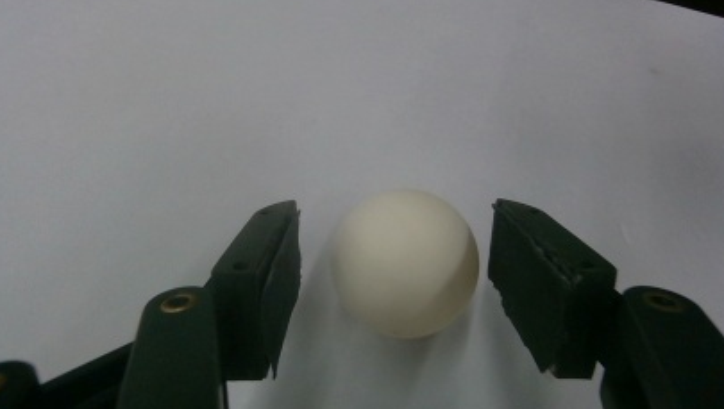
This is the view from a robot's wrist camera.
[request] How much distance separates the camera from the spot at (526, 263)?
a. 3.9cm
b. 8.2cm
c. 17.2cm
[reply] b
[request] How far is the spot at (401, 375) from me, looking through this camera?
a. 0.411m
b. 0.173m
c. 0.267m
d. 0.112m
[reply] d
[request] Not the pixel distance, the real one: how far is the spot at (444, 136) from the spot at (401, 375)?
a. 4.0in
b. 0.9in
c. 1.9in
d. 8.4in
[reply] a
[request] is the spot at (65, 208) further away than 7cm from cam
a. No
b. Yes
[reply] b
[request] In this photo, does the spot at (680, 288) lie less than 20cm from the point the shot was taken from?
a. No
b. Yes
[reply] b
